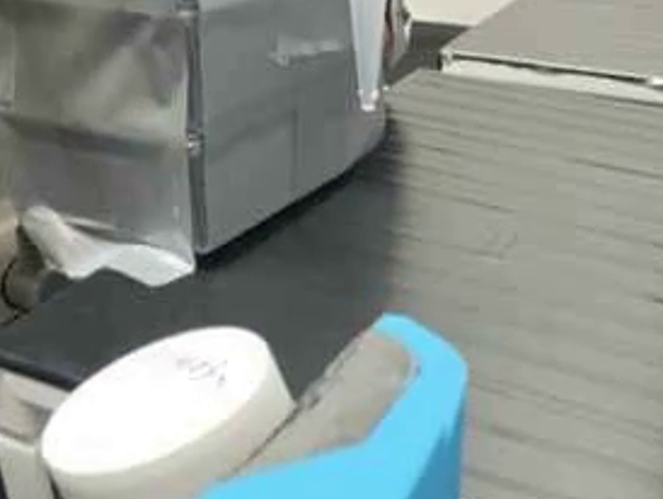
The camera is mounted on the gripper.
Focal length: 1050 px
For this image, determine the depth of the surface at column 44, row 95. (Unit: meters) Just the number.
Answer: 0.326
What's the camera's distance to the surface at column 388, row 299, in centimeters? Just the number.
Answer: 29.8
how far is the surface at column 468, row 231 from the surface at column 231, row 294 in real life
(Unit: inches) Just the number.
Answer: 3.1
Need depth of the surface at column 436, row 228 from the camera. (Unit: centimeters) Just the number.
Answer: 33.8
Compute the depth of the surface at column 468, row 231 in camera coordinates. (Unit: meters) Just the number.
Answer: 0.335
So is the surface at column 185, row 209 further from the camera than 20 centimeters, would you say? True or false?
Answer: true
